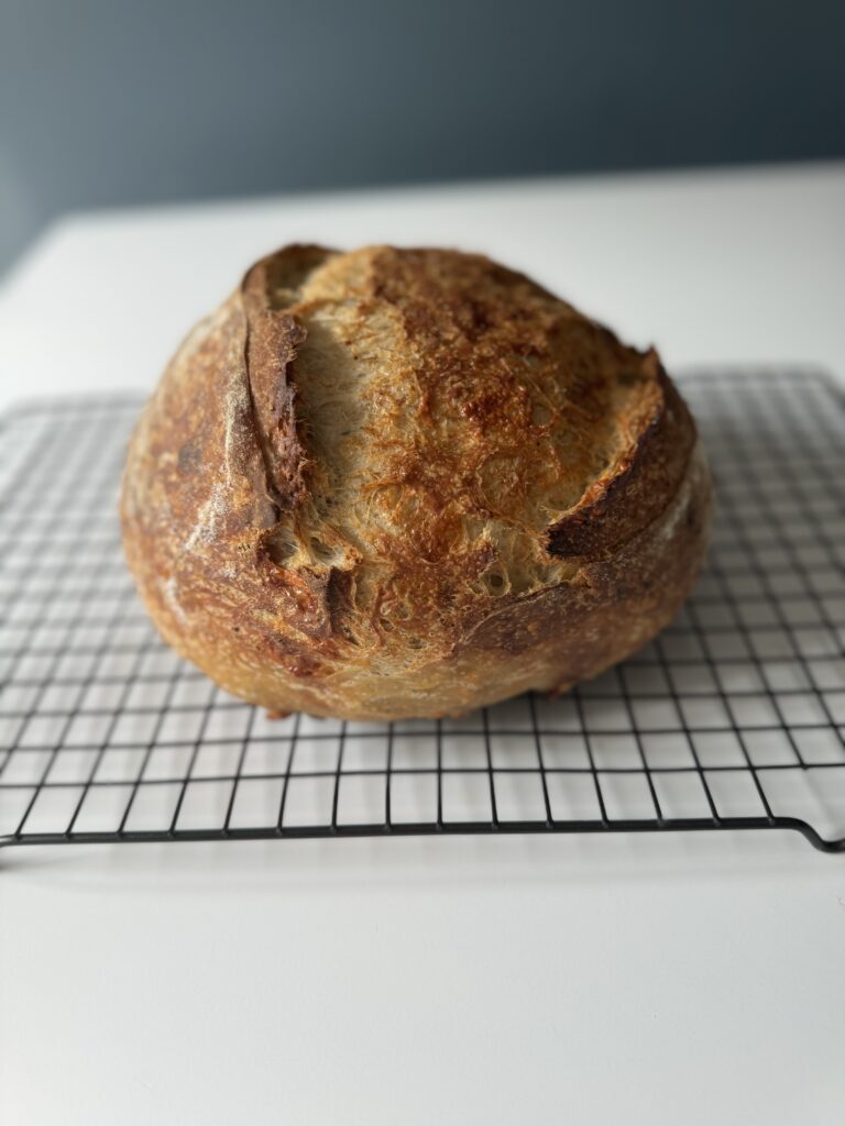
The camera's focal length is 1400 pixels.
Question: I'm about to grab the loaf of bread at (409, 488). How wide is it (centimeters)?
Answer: 20.5

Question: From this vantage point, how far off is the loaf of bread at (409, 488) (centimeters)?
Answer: 47.9

